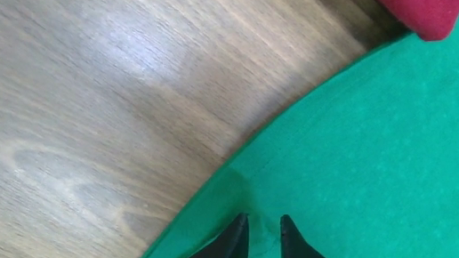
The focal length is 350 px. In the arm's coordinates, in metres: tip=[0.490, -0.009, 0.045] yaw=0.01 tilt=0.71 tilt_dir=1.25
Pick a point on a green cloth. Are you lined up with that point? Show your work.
Green cloth: pixel (414, 168)
Where the gripper would land if it went straight down: (251, 208)
Error right in the picture ≈ 0.089 m
Error up in the picture ≈ 0.015 m
Picture right, in the arm's axes = (cos(yaw), sin(yaw)) = (cos(0.01), sin(0.01)) = (1.000, 0.010)
Picture up, in the arm's axes = (-sin(yaw), cos(yaw)) = (-0.010, 1.000)
Move = error right × picture right + error up × picture up = 0.089 × (1.000, 0.010) + 0.015 × (-0.010, 1.000) = (0.089, 0.016) m
Target = tip + move = (0.490, -0.009) + (0.089, 0.016) = (0.579, 0.007) m
Length of the move = √(0.089² + 0.016²) = 0.090 m
Lined up (within 0.02 m)? 0.090 ≥ 0.02, so no
